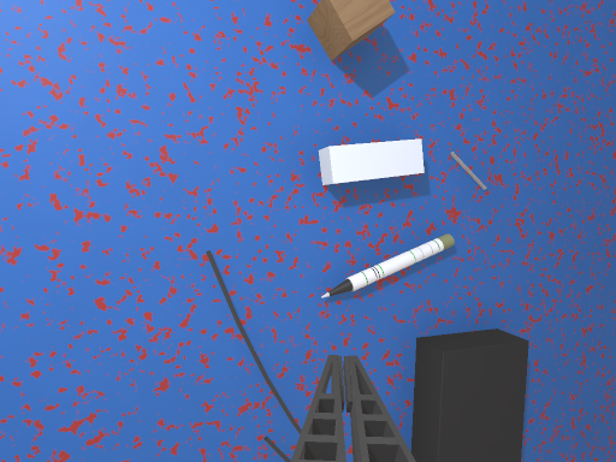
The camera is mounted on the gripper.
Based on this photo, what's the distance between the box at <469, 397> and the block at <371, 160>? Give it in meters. 0.237
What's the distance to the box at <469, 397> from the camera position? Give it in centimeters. 33.5
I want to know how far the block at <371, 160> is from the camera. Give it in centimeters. 30.3
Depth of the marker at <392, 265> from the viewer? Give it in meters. 0.329
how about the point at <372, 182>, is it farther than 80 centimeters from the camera no
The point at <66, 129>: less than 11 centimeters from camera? no
